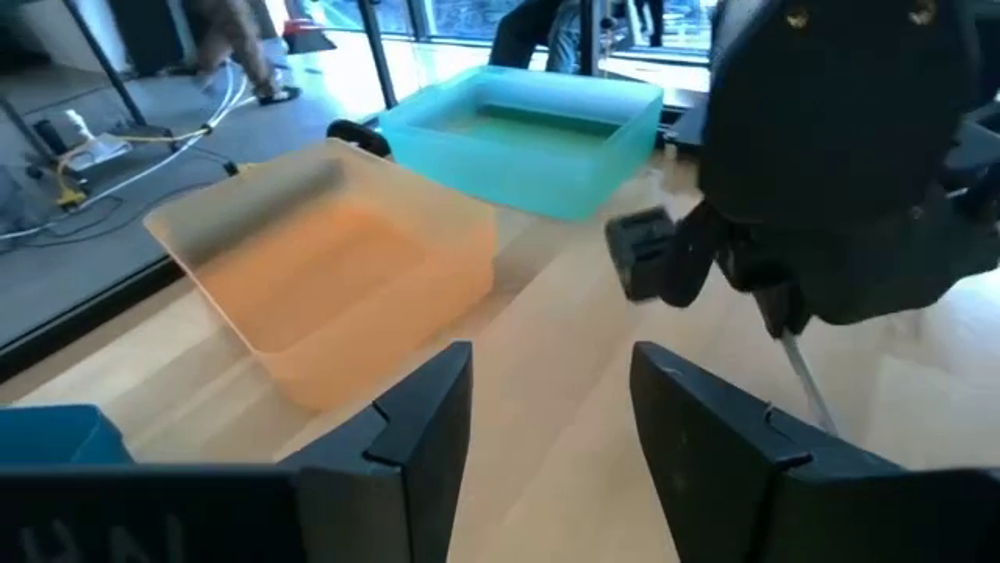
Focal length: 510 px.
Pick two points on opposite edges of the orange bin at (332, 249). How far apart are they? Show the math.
Physical span: about 19.3 cm
Opposite edges: (235, 328), (417, 175)
Apparent span = sqrt((417 - 235)^2 + (328 - 175)^2) = 238 px
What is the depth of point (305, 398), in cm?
32.0
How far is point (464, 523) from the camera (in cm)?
26.7
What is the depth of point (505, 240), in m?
0.463
